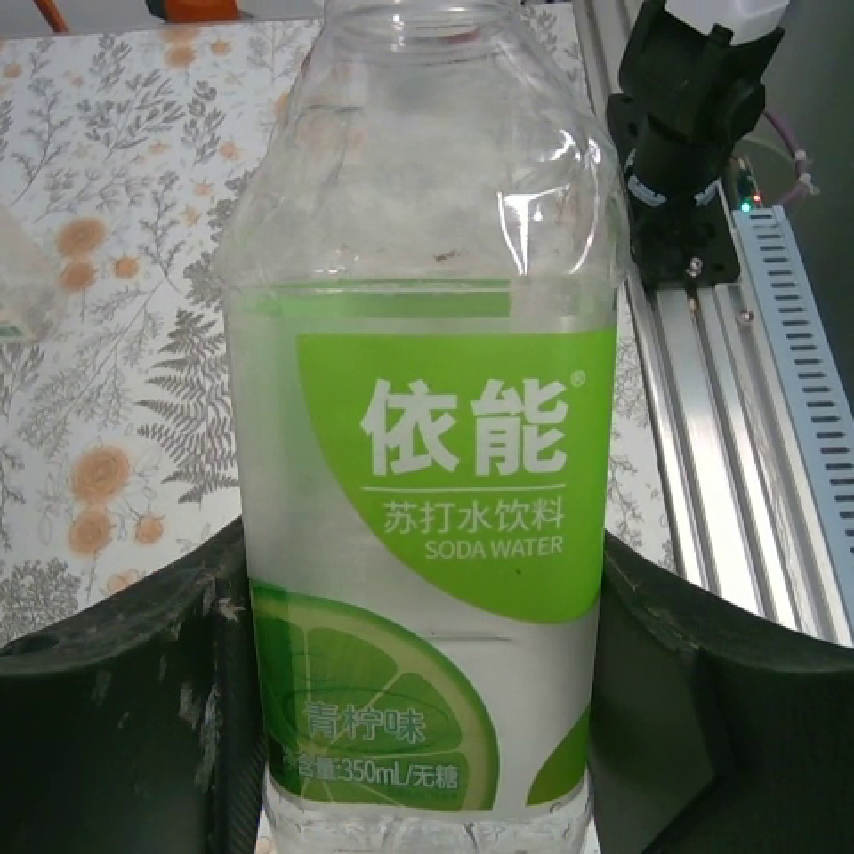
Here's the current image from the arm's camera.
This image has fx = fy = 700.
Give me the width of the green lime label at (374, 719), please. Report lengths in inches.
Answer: 1.3in.
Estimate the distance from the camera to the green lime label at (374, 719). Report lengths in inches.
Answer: 3.9in.
